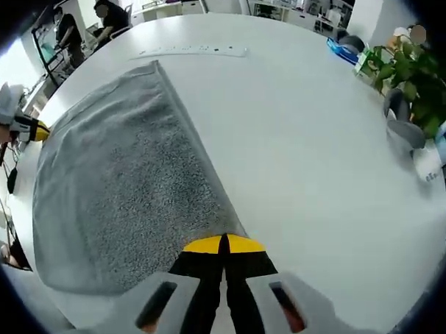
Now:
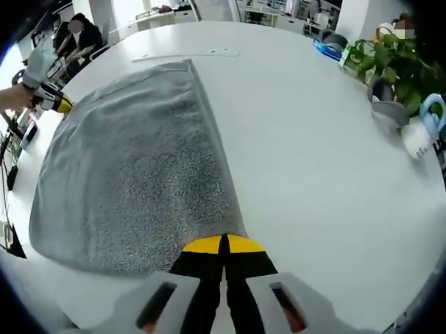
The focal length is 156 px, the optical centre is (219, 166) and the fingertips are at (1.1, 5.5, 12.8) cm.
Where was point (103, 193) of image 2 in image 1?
[95, 216]
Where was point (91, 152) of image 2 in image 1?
[75, 176]
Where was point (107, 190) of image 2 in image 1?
[98, 212]
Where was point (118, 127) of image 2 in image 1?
[96, 145]
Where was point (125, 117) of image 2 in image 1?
[100, 133]
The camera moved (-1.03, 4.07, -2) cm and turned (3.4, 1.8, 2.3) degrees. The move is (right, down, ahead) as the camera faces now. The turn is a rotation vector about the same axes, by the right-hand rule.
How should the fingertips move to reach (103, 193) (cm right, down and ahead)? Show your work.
Match in image 1: (95, 216)
Lens distortion: too large to triangulate
Depth by eye ≈ 13.8 cm
Right of the camera ≈ -13.1 cm
Down from the camera ≈ 3.1 cm
Offset = (right, down, depth) - fingertips = (-13.1, 3.1, 13.8) - (1.1, 5.5, 12.8) = (-14.2, -2.4, 1.0) cm
Between the fingers? no
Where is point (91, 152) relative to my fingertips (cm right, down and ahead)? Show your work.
Match in image 1: (75, 176)
Lens distortion: too large to triangulate
Depth by eye ≈ 16.3 cm
Right of the camera ≈ -17.9 cm
Down from the camera ≈ -2.0 cm
Offset = (right, down, depth) - fingertips = (-17.9, -2.0, 16.3) - (1.1, 5.5, 12.8) = (-19.0, -7.5, 3.5) cm
Between the fingers? no
